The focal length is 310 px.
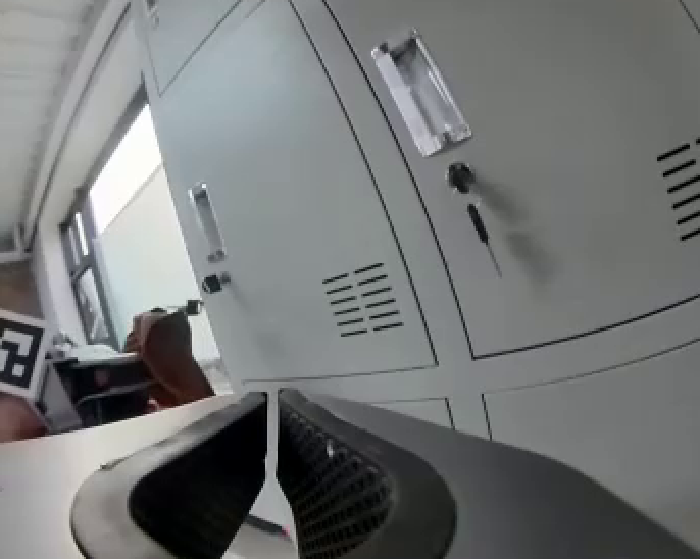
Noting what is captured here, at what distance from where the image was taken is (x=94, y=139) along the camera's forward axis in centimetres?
170.8

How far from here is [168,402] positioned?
23.6 cm

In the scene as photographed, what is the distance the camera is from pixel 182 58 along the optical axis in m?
0.326

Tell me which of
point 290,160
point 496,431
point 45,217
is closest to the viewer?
point 496,431

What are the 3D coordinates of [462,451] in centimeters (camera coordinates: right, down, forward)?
(3.1, 4.5, 7.9)

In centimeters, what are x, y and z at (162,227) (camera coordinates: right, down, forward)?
(-112.5, -30.4, 161.6)

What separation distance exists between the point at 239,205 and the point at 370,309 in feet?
0.615

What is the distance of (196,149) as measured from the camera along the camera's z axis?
347mm

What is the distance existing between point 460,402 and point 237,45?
17.24 inches

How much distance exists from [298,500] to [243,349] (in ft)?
0.993

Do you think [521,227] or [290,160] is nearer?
[521,227]

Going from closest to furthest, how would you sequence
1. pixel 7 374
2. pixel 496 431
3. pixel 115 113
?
pixel 7 374
pixel 496 431
pixel 115 113

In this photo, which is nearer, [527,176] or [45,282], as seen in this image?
[527,176]

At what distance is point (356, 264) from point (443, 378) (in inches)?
4.93

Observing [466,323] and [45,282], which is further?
[45,282]

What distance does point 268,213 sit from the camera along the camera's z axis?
1.035ft

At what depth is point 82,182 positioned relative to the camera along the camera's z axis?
2104 millimetres

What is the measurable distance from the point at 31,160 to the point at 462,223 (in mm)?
3314

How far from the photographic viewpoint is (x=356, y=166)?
26.3 centimetres

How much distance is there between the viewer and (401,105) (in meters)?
0.234

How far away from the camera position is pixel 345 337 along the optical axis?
0.305m

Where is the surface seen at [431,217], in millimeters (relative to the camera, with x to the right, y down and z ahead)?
(66, -48, 247)

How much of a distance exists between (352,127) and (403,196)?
78mm
